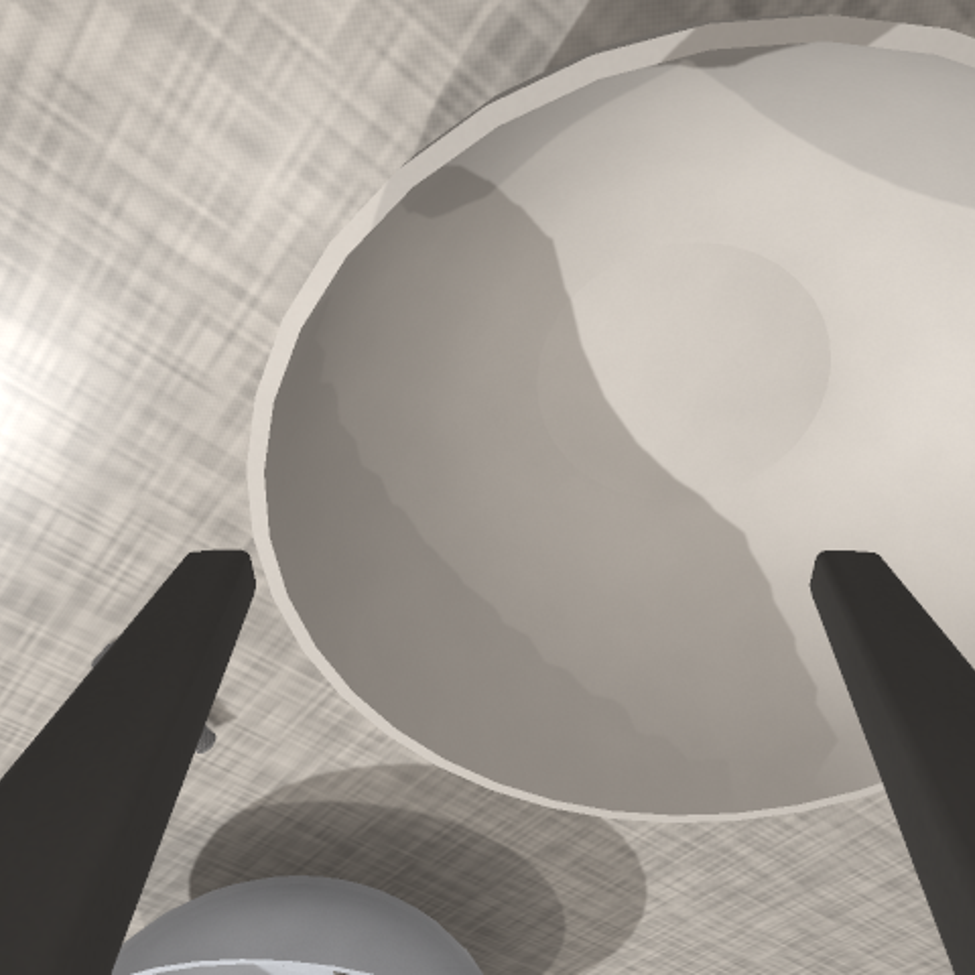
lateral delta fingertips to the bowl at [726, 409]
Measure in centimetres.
Right: 4.7 cm.
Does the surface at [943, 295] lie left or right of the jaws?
Right.
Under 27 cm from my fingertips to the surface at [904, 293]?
Yes.
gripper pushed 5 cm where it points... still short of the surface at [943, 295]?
Yes.
